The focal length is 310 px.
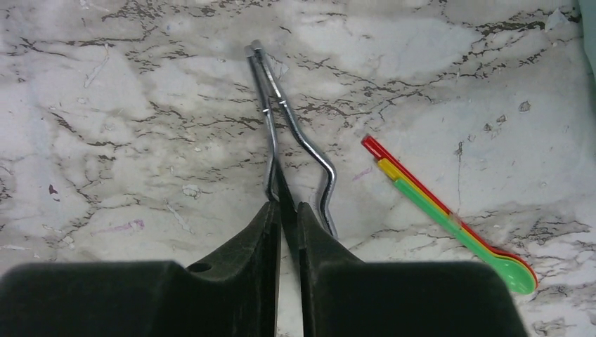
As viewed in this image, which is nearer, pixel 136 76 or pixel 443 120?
pixel 136 76

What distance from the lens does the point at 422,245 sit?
173mm

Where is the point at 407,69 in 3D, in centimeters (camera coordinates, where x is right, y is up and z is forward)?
(4.7, 4.4, 13.2)

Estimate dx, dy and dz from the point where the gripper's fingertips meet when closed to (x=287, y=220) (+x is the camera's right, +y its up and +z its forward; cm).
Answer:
(-0.1, -0.6, 0.5)

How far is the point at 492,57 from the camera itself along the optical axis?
134 millimetres

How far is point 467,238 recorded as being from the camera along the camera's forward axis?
0.162 meters

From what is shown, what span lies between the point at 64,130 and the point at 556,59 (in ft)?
0.718

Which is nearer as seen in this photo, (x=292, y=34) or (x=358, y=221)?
(x=292, y=34)

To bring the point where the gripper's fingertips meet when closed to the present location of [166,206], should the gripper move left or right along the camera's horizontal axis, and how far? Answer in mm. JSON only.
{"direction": "left", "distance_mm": 59}

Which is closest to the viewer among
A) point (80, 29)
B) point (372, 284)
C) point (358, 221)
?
point (372, 284)

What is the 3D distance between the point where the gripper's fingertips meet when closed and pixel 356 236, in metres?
0.043

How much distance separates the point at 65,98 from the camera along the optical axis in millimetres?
122

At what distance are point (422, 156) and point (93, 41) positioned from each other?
0.150 metres

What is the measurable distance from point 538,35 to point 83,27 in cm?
18.6

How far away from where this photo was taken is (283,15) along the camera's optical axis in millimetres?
118

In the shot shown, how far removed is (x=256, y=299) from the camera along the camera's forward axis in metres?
0.068

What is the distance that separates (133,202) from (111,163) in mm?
21

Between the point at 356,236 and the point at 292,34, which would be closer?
the point at 292,34

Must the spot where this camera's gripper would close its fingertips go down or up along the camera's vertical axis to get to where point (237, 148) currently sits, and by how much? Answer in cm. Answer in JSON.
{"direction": "up", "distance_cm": 2.9}

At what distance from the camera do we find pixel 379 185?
154 millimetres

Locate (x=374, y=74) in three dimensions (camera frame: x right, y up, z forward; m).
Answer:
(0.032, 0.042, 0.131)

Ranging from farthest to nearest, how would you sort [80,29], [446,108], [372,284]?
1. [446,108]
2. [80,29]
3. [372,284]

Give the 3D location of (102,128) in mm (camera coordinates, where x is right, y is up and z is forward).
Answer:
(-84, 18, 129)

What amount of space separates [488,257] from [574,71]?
0.102m

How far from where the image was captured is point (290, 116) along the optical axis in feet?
0.440

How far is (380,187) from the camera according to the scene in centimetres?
15.5
